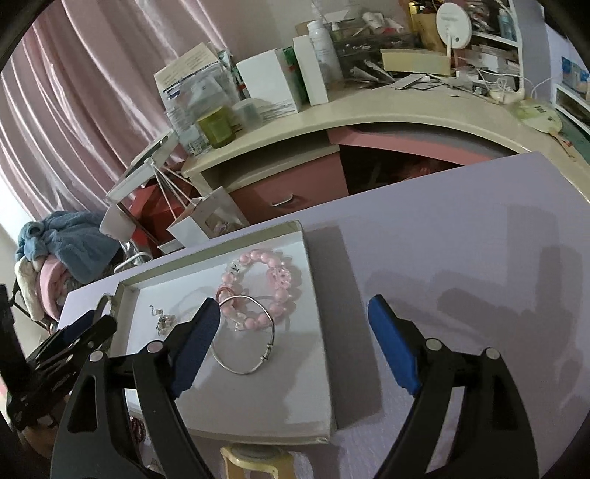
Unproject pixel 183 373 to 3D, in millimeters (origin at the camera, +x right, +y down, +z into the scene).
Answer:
(-41, 49, 66)

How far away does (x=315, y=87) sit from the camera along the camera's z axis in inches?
19.05

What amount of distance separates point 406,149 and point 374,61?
39.5 centimetres

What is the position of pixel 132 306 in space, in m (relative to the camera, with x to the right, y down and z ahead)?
(-0.240, 0.099, 0.264)

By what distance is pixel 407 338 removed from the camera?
74mm

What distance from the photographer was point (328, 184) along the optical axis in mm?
622

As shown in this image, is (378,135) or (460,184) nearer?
(460,184)

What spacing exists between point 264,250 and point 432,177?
21.1 cm

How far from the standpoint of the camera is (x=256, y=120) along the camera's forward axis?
0.54 metres

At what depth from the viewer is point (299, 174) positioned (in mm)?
583

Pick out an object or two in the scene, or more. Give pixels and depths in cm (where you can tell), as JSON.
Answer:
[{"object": "pink bead bracelet", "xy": [264, 285]}, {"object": "tray", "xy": [294, 356], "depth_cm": 16.2}, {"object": "silver bangle", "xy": [245, 337]}]

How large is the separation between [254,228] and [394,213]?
159 millimetres

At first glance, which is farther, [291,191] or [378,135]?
[291,191]

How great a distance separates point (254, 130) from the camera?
20.89 inches

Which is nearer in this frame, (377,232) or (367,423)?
(367,423)

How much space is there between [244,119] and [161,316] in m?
0.50

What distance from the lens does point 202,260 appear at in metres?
0.25

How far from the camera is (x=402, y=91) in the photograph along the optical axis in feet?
1.46
